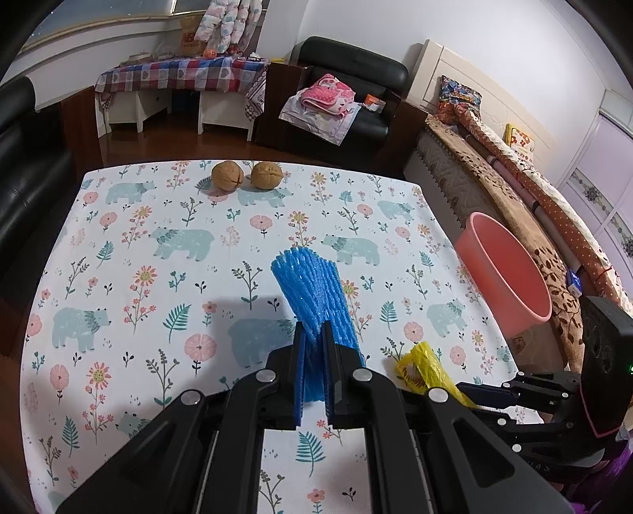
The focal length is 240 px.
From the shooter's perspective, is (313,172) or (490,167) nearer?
(313,172)

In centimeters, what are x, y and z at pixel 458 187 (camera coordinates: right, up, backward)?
(59.9, 33.7, -84.5)

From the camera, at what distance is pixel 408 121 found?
3.671 feet

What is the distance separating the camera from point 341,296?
0.152 meters

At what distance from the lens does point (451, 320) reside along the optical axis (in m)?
0.235

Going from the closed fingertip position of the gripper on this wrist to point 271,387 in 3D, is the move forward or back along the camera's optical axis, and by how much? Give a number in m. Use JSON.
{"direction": "back", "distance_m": 0.055}

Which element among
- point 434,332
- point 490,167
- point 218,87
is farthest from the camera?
point 218,87

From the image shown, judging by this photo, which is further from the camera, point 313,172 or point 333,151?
point 333,151

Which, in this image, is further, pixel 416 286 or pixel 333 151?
pixel 333 151

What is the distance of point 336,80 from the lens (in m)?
1.206

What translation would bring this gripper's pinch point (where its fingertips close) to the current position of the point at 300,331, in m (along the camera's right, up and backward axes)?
(-0.007, 0.005, 0.017)

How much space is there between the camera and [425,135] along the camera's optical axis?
3.722 feet

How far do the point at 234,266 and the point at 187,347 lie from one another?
0.269 ft

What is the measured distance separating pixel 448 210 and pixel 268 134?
3.511ft

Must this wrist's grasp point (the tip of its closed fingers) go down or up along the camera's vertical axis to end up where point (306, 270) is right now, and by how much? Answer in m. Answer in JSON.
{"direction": "up", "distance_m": 0.034}

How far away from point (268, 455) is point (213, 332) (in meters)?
0.096

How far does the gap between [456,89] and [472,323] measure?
6.339ft

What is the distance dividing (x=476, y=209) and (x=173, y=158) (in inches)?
59.32

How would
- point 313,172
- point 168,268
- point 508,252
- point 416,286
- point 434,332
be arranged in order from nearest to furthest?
point 168,268 → point 434,332 → point 416,286 → point 313,172 → point 508,252

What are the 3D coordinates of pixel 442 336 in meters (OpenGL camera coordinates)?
(0.131, -0.069, -0.218)

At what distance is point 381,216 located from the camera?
12.37 inches

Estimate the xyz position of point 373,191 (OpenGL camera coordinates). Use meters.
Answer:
(0.087, 0.114, -0.340)

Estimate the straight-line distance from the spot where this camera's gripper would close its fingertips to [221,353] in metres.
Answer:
0.075

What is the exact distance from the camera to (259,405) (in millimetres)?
68

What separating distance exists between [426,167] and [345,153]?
1.546 ft

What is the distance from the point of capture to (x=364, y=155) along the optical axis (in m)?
1.309

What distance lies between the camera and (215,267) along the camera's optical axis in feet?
0.652
